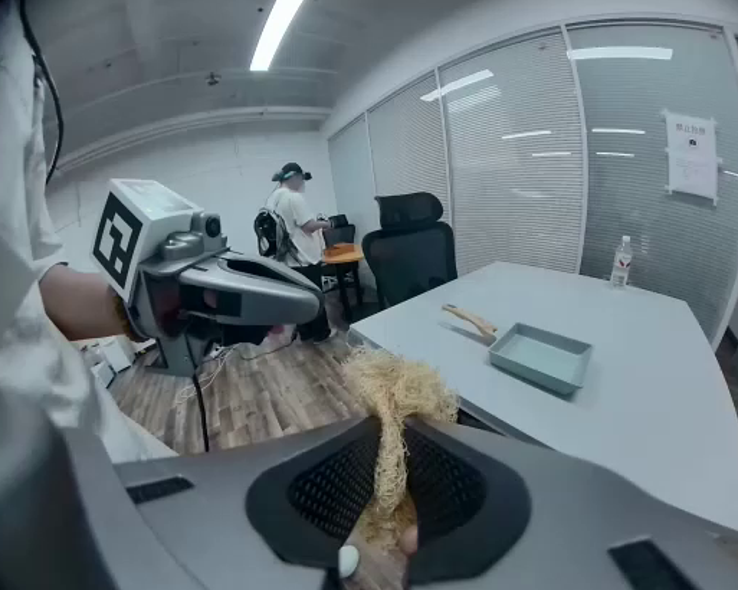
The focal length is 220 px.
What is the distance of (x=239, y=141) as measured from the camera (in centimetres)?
237.6

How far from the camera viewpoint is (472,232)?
1567 millimetres

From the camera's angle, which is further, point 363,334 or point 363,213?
point 363,213

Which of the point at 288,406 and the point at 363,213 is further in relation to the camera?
the point at 363,213

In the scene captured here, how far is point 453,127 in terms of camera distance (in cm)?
138.0

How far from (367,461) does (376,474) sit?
0.043ft

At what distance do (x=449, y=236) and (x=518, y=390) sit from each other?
80.5 centimetres

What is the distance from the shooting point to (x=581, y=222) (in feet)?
3.010

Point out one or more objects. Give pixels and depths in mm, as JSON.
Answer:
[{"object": "pan", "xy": [540, 354], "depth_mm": 359}, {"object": "straw-coloured fibre scrubber", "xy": [392, 400], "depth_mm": 103}]

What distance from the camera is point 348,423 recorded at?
0.092 m

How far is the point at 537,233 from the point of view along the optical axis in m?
1.169

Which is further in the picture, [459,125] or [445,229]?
[459,125]

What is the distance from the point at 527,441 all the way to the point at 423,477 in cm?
28.2

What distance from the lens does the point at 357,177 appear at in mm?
2499

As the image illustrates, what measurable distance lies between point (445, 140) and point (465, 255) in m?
0.946

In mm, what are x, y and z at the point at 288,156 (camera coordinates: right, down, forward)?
(-1113, -1874, 2677)

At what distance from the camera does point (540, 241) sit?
116.7cm

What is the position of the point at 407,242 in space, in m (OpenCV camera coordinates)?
(0.153, -0.213, 0.861)
